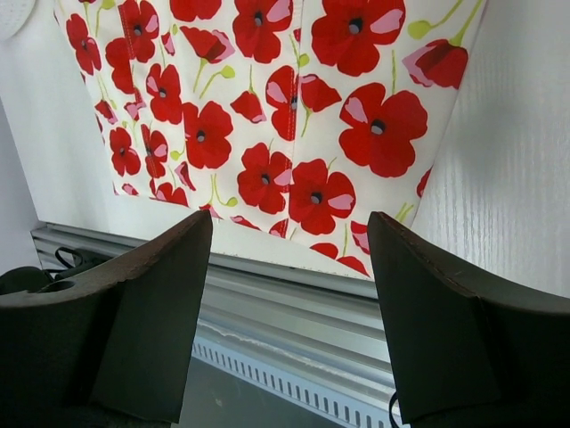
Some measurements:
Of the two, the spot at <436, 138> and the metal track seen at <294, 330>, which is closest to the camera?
The spot at <436, 138>.
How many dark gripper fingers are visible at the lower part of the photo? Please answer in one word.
Two
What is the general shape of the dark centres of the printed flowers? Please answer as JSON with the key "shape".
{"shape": "round"}
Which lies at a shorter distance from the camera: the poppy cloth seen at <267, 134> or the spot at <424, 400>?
The spot at <424, 400>.
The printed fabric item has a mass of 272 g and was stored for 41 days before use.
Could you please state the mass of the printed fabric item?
The printed fabric item has a mass of 272 g.
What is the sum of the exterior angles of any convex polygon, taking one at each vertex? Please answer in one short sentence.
The exterior angles of any convex polygon sum to 360 degrees.
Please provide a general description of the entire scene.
A white fabric item printed with red poppies lies on a pale surface, beside long metal rails and a perforated strip. The dark fingers of a gripper extend into view from the lower part of the photo. A black cable is also visible near the left side.
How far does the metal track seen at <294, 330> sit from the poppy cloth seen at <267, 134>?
7.4 inches.
